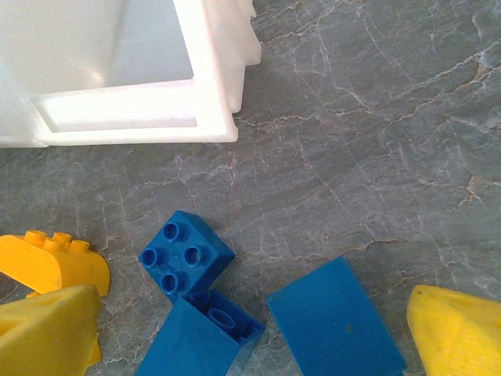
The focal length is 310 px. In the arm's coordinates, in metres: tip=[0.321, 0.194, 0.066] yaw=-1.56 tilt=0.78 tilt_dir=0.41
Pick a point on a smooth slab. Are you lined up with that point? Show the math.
Smooth slab: at (337, 322)
Spot straight below the gripper: (273, 295)
Gap right in the image: about 0.022 m
Gap up in the image: about -0.008 m
Image right, in the arm's axes = (cos(yaw), sin(yaw)) = (cos(-1.56), sin(-1.56)) = (0.011, -1.000)
Image up, in the arm's axes = (-sin(yaw), cos(yaw)) = (1.000, 0.011)
Move = gap right * image right + gap up * image up = 0.022 * (0.011, -1.000) + (-0.008) * (1.000, 0.011) = (-0.008, -0.022) m
Goal = tip + move = (0.321, 0.194) + (-0.008, -0.022) = (0.313, 0.172) m
Length of the move = sqrt((-0.008)^2 + (-0.022)^2) = 0.023 m
Lined up (within 0.02 m)? 0.023 >= 0.02, so no
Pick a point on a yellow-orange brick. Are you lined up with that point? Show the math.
Yellow-orange brick: at (55, 263)
Spot straight below the gripper: (273, 295)
Gap right in the image: about -0.111 m
Gap up in the image: about 0.011 m
Image right, in the arm's axes = (cos(yaw), sin(yaw)) = (cos(-1.56), sin(-1.56)) = (0.011, -1.000)
Image up, in the arm's axes = (-sin(yaw), cos(yaw)) = (1.000, 0.011)
Move = gap right * image right + gap up * image up = -0.111 * (0.011, -1.000) + 0.011 * (1.000, 0.011) = (0.010, 0.111) m
Goal = tip + move = (0.321, 0.194) + (0.010, 0.111) = (0.331, 0.305) m
Length of the move = sqrt(0.010^2 + 0.111^2) = 0.111 m
Lined up (within 0.02 m)? 0.111 >= 0.02, so no
